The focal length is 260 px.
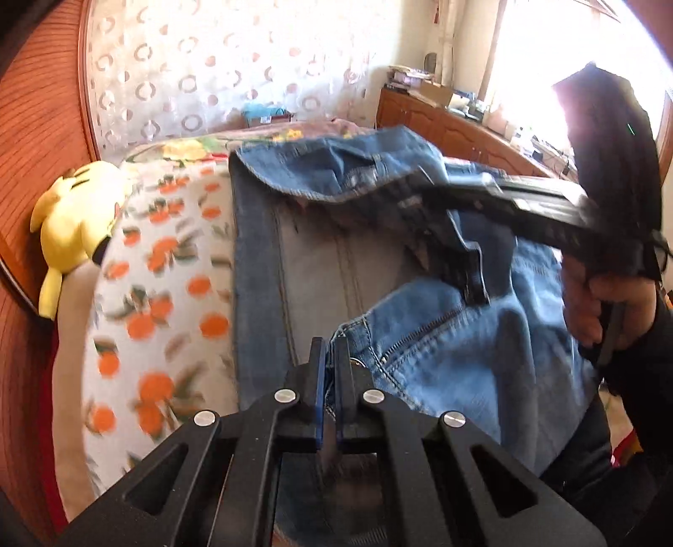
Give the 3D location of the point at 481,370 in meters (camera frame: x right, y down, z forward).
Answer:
(0.103, 0.061, 0.148)

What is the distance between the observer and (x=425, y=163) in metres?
0.303

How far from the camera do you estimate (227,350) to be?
0.508 ft

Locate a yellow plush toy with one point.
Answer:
(76, 219)

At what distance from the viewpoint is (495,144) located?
3.695 feet

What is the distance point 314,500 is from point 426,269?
0.179 meters

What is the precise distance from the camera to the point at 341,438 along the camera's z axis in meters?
0.064

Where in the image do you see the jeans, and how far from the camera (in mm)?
(463, 358), 153 mm

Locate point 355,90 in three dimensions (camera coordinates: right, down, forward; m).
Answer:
(0.202, -1.549, 1.690)

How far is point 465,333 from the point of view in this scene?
163mm

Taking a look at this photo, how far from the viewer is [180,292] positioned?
0.177 m

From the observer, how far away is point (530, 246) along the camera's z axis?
256 millimetres

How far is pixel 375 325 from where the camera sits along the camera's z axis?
6.21 inches

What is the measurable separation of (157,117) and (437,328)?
204.2 cm

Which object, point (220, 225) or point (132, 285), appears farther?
point (220, 225)

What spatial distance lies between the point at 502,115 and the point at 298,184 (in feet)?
5.920

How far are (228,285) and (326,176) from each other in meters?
0.163

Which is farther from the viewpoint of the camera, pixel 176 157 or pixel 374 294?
pixel 176 157

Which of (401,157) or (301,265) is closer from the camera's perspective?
(301,265)
